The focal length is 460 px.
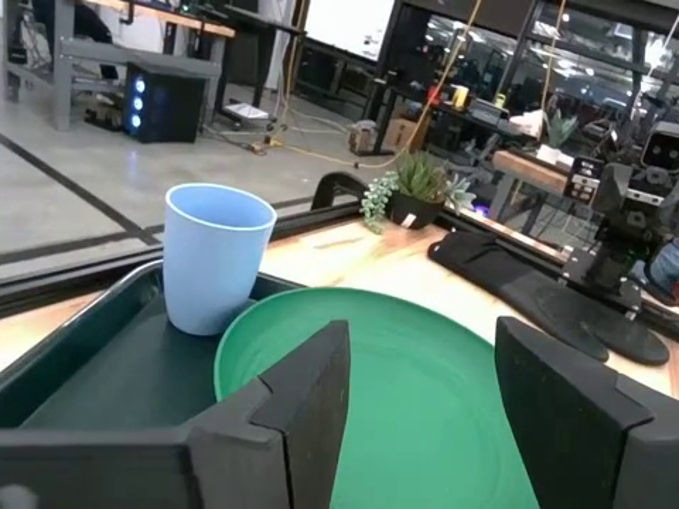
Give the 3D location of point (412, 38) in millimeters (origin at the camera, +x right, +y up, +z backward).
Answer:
(647, 1895, -3985)

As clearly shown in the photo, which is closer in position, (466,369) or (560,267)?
(466,369)

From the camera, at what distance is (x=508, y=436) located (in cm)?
34.0

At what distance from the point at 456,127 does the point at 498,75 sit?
1.984 feet

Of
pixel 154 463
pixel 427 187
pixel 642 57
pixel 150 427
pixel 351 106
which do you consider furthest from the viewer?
pixel 351 106

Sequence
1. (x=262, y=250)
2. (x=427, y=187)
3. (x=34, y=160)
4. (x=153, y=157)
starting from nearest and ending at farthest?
(x=262, y=250) → (x=427, y=187) → (x=34, y=160) → (x=153, y=157)

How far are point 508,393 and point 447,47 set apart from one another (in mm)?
4376

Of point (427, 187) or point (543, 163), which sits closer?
point (427, 187)

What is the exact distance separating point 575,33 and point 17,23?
3972 millimetres

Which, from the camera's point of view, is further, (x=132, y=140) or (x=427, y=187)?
(x=132, y=140)

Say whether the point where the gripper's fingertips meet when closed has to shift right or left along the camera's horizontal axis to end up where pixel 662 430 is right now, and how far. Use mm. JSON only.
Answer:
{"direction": "right", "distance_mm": 21}

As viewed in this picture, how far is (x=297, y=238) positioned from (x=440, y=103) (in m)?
3.335

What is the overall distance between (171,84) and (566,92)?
3.114 metres

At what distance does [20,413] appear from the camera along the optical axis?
266 mm

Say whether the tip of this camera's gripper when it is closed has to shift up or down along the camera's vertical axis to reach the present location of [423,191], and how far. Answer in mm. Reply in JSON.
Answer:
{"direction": "up", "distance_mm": 116}

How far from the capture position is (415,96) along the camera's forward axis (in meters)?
3.735

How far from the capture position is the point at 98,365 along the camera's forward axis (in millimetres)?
314

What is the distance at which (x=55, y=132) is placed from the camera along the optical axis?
9.313 feet

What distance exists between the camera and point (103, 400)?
11.44 inches

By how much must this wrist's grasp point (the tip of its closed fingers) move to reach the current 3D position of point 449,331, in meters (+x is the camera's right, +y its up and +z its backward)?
(0.082, -0.051, -0.307)

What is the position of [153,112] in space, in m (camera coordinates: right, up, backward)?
(-1.172, 0.904, -3.019)

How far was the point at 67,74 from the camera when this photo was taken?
8.994ft

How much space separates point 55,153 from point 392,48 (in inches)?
105.67

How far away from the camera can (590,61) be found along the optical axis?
12.026ft

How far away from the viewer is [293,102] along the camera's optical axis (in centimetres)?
519.6

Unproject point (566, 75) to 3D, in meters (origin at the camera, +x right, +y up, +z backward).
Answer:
(1.949, 1.536, -3.763)

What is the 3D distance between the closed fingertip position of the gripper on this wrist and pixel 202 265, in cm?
25.3
